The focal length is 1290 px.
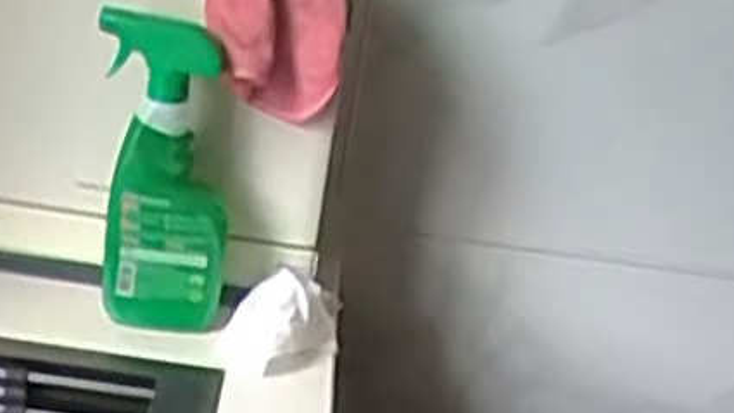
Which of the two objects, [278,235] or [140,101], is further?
[278,235]

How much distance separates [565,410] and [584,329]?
109 millimetres

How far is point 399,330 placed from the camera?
127.2cm

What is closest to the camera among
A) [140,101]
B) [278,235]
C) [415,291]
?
[140,101]

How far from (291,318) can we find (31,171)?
24.4cm

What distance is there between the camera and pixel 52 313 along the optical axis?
3.432ft

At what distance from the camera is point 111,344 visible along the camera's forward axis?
1002 millimetres

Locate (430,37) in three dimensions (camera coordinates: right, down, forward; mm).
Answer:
(60, -159, 1221)

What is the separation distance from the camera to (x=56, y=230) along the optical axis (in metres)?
1.058

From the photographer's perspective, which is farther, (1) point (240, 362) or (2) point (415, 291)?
(2) point (415, 291)

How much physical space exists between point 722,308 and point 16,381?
67.1 cm

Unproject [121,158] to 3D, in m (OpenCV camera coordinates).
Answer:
(-0.193, -0.038, 1.001)

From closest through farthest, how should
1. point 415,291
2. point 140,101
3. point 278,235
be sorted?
point 140,101
point 278,235
point 415,291

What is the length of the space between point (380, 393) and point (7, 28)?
1.823 ft

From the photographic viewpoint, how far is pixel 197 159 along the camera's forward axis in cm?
101.4

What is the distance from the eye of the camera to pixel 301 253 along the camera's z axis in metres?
1.078

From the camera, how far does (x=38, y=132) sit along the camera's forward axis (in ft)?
3.347

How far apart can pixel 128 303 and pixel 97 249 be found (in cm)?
5.7

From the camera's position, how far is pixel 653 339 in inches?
50.33

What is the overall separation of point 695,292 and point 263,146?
46.7 cm

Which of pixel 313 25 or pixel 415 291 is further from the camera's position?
pixel 415 291

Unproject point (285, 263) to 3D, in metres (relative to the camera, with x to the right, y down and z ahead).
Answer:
(-0.068, 0.048, 1.077)

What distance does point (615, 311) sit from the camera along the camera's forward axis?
1264 millimetres
